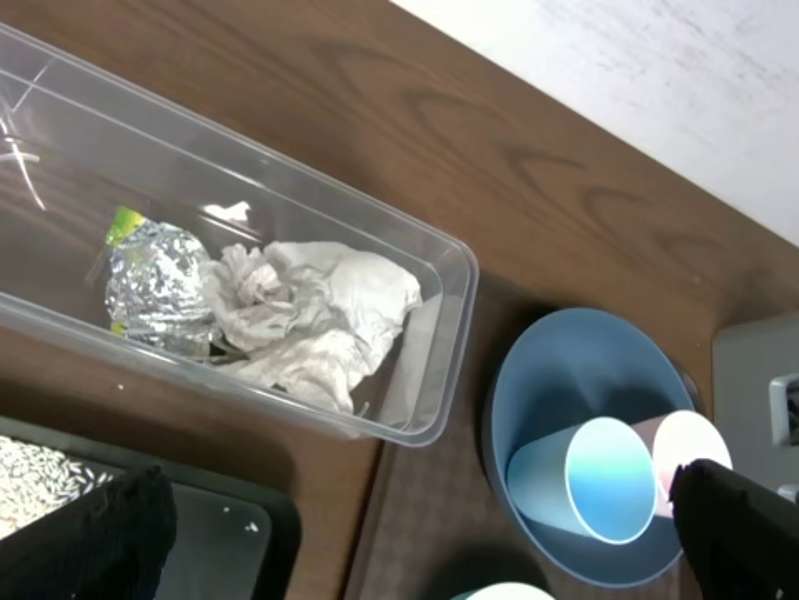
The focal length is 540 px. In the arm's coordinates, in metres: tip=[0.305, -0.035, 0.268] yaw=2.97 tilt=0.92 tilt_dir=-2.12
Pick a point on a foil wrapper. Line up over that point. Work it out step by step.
Foil wrapper: pixel (158, 309)
Where the gripper would land: (220, 503)
Offset right in the image ≈ -0.053 m
Offset up in the image ≈ 0.108 m
Image right, in the arm's axes = (cos(yaw), sin(yaw)) = (cos(2.97), sin(2.97)) = (-0.985, 0.171)
Image up, in the arm's axes = (-sin(yaw), cos(yaw)) = (-0.171, -0.985)
Move = offset right · image right + offset up · image up = -0.053 · (-0.985, 0.171) + 0.108 · (-0.171, -0.985) = (0.034, -0.115) m
Goal = tip + move = (0.305, -0.035) + (0.034, -0.115) = (0.339, -0.150) m
Distance to move = √(0.034² + (-0.115)²) = 0.120 m
Lined up to begin with (within 0.02 m)? 0.120 ≥ 0.02, so no
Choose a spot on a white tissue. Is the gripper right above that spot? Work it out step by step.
White tissue: pixel (310, 300)
Where the gripper would land: (220, 503)
Offset right in the image ≈ 0.035 m
Offset up in the image ≈ 0.125 m
Image right, in the arm's axes = (cos(yaw), sin(yaw)) = (cos(2.97), sin(2.97)) = (-0.985, 0.171)
Image up, in the arm's axes = (-sin(yaw), cos(yaw)) = (-0.171, -0.985)
Move = offset right · image right + offset up · image up = 0.035 · (-0.985, 0.171) + 0.125 · (-0.171, -0.985) = (-0.056, -0.117) m
Goal = tip + move = (0.305, -0.035) + (-0.056, -0.117) = (0.249, -0.152) m
Distance to move = √((-0.056)² + (-0.117)²) = 0.130 m
Lined up (within 0.02 m)? 0.130 ≥ 0.02, so no
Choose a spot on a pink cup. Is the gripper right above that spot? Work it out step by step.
Pink cup: pixel (679, 435)
Where the gripper would land: (220, 503)
Offset right in the image ≈ 0.296 m
Offset up in the image ≈ 0.049 m
Image right, in the arm's axes = (cos(yaw), sin(yaw)) = (cos(2.97), sin(2.97)) = (-0.985, 0.171)
Image up, in the arm's axes = (-sin(yaw), cos(yaw)) = (-0.171, -0.985)
Move = offset right · image right + offset up · image up = 0.296 · (-0.985, 0.171) + 0.049 · (-0.171, -0.985) = (-0.300, 0.002) m
Goal = tip + move = (0.305, -0.035) + (-0.300, 0.002) = (0.005, -0.033) m
Distance to move = √((-0.300)² + 0.002²) = 0.300 m
Lined up (within 0.02 m)? 0.300 ≥ 0.02, so no
